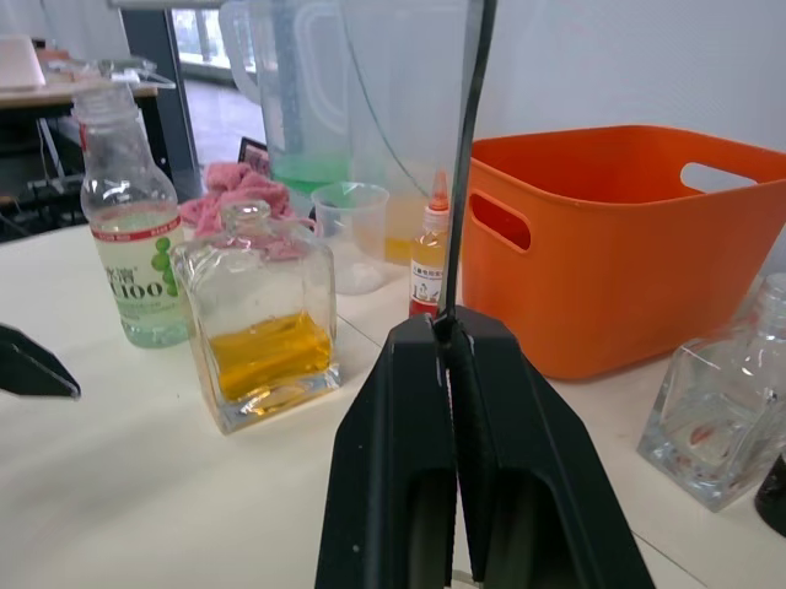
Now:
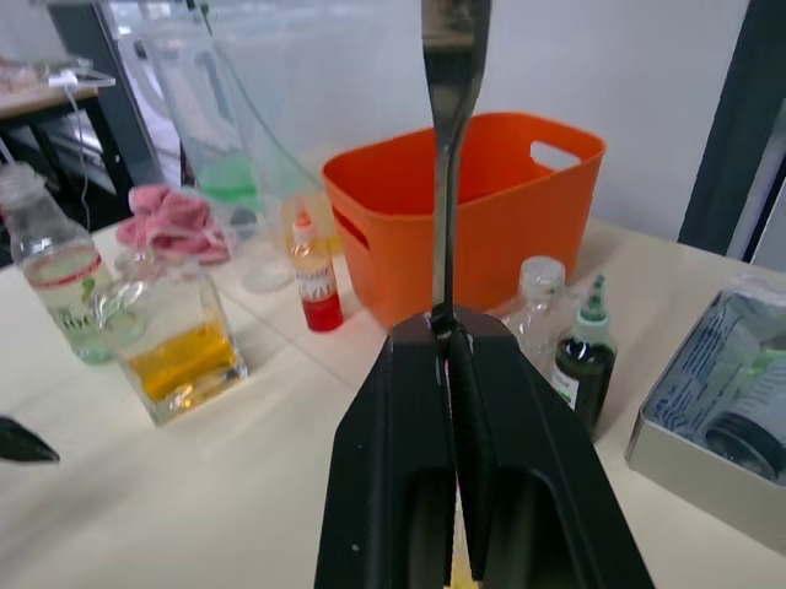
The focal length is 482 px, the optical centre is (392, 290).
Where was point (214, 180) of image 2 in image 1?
[295, 172]
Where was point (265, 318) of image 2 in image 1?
[354, 323]
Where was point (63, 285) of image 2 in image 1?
[134, 240]
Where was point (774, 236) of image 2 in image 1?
out of view
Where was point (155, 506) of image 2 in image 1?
[222, 544]
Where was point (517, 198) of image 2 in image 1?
[720, 205]
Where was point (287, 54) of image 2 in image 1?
[425, 27]
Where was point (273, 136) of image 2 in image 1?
[381, 122]
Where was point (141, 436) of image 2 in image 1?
[202, 443]
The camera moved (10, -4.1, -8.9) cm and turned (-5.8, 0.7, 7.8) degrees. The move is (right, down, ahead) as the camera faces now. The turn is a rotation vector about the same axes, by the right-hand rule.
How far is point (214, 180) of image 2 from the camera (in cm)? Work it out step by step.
Match in image 1: (295, 172)
Lens distortion: small
Without the rotation = (295, 172) rotated by (5.8, -0.7, -7.8) degrees = (267, 134)
Parallax in x = 267 − 214 = 53 px
Pixels from centre = 267 − 392 = -125 px
Depth = (focal length × move right − pixels from centre × move ahead) ÷ parallax = (482 × 10 − (-125) × (-8.9)) ÷ 53 = (4820 − 1112.5) ÷ 53 = 3707.5 ÷ 53 = 70.0 cm
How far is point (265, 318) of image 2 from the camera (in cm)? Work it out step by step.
Match in image 1: (354, 323)
Lens distortion: small
Without the rotation = (354, 323) rotated by (5.8, -0.7, -7.8) degrees = (350, 280)
Parallax in x = 350 − 265 = 85 px
Pixels from centre = 350 − 392 = -42 px
Depth = (focal length × move right − pixels from centre × move ahead) ÷ parallax = (482 × 10 − (-42) × (-8.9)) ÷ 85 = (4820 − 373.8) ÷ 85 = 4446.2 ÷ 85 = 52.3 cm
